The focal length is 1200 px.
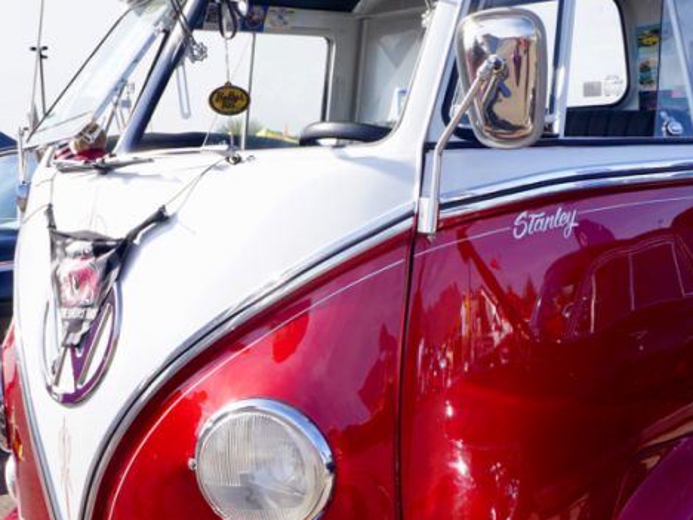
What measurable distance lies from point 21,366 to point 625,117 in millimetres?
1825

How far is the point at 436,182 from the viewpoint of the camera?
8.61 ft

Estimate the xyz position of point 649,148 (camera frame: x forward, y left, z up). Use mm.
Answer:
(3063, -784, 291)

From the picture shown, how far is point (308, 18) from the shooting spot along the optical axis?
3911 mm

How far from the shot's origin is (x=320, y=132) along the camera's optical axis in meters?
3.22

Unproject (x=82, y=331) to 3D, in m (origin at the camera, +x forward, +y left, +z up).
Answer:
(2.99, 0.63, -0.17)

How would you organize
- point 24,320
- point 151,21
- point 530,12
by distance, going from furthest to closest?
point 151,21, point 24,320, point 530,12

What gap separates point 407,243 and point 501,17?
1.70 feet

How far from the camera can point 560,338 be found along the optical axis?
2.70 m

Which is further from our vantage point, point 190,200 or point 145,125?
point 145,125

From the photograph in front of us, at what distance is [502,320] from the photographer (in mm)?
2635

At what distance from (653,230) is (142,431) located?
1330mm

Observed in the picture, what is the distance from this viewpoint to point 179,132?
3.64m

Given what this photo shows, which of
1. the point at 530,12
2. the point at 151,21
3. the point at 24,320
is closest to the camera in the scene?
the point at 530,12

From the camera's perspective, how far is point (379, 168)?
268cm

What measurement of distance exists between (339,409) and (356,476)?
0.48ft

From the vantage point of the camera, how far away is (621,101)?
11.6 ft

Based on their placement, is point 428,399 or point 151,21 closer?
point 428,399

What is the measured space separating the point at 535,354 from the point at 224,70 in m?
1.55

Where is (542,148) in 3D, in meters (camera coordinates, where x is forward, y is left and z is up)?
(2.83, -0.46, 0.26)

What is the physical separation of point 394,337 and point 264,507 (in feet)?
1.51

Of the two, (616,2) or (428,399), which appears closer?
(428,399)

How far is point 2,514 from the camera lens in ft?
18.1
